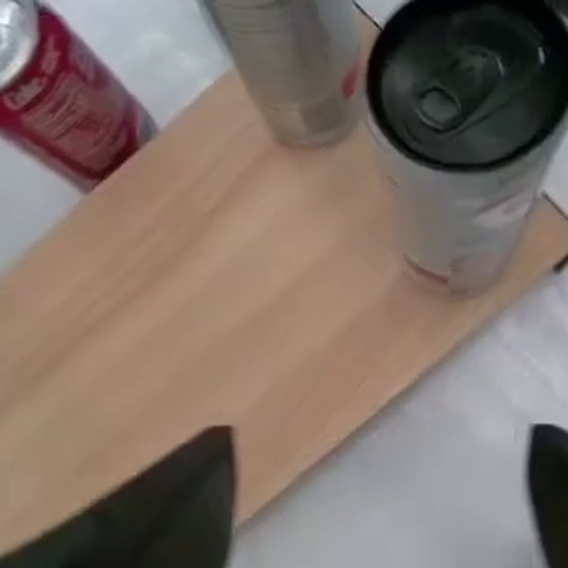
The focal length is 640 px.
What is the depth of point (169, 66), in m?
0.415
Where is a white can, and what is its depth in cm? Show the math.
Pixel: (473, 58)
Edge pixels: (377, 147), (557, 147)
Size in the image = 557 - 377 = 180 px
True size ≈ 4.9 cm
Distance from the camera = focal length * true size / size in the image = 640 * 4.9 / 180 = 17.4 cm
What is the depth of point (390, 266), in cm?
32.5
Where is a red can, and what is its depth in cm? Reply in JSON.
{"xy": [30, 78], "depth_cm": 29.2}
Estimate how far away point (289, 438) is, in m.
0.325
